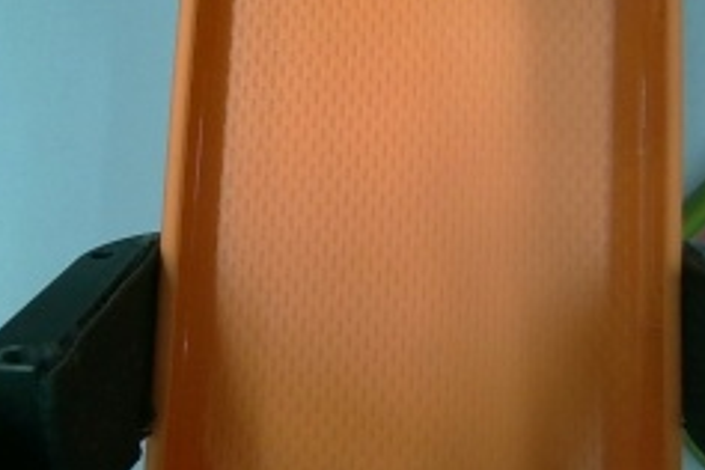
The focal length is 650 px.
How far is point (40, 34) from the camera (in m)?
0.182
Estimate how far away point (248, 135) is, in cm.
8.9
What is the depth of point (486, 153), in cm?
8.9
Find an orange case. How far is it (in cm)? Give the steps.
Location: (420, 423)
Edge pixels: (167, 218), (676, 224)
Apparent span = √((676 - 167)² + (224 - 218)²) = 509 px
Physical span ≈ 6.6 cm
Depth = focal length · physical span / apparent span = 650 · 6.6 / 509 = 8.4 cm
